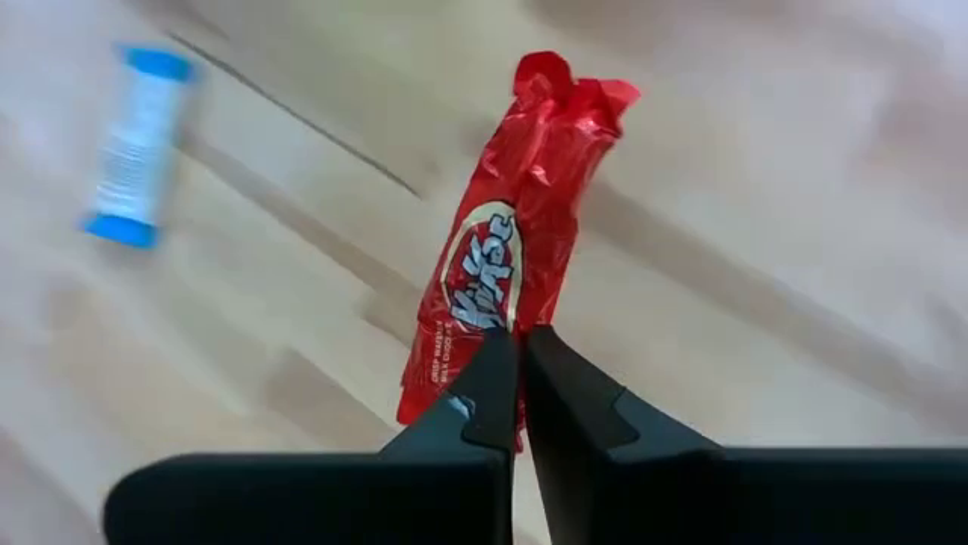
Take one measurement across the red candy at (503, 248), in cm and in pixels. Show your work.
Physical size ≈ 2.6 cm
Opposite edges: (451, 228), (565, 273)
Size in the image = √((565 - 451)² + (273 - 228)²) = 123 px
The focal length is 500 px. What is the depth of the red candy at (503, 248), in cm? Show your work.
Distance = focal length × physical size / size in the image = 500 × 2.6 / 123 = 10.6 cm
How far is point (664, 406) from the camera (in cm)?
18.5
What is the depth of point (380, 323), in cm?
21.3
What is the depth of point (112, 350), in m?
0.246
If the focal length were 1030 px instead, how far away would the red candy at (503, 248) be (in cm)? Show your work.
Distance = focal length × physical size / size in the image = 1030 × 2.6 / 123 = 21.8 cm
